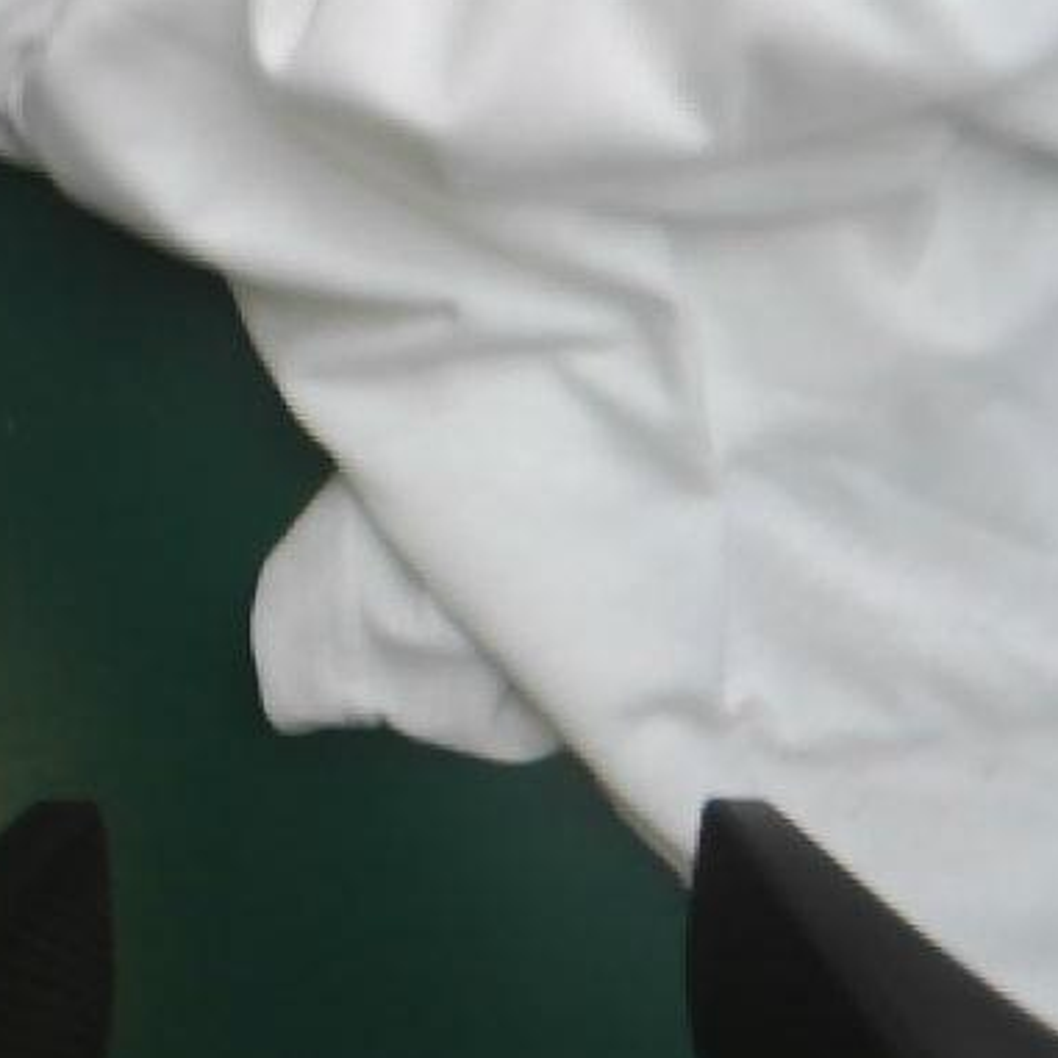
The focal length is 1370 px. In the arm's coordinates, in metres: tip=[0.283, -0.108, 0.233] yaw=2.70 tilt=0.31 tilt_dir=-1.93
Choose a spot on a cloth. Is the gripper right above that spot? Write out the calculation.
Cloth: at (776, 326)
Going straight down, the gripper lands at: (426, 652)
Offset right in the picture: about 0.072 m
Offset up in the picture: about 0.064 m
Picture right, in the arm's axes = (cos(yaw), sin(yaw)) = (cos(2.70), sin(2.70)) = (-0.904, 0.427)
Picture up, in the arm's axes = (-sin(yaw), cos(yaw)) = (-0.427, -0.904)
Move = offset right * picture right + offset up * picture up = 0.072 * (-0.904, 0.427) + 0.064 * (-0.427, -0.904) = (-0.092, -0.027) m
New position = tip + move = (0.283, -0.108) + (-0.092, -0.027) = (0.191, -0.135) m
Length of the move = sqrt((-0.092)^2 + (-0.027)^2) = 0.096 m
Lined up (within 0.02 m)? 0.096 >= 0.02, so no
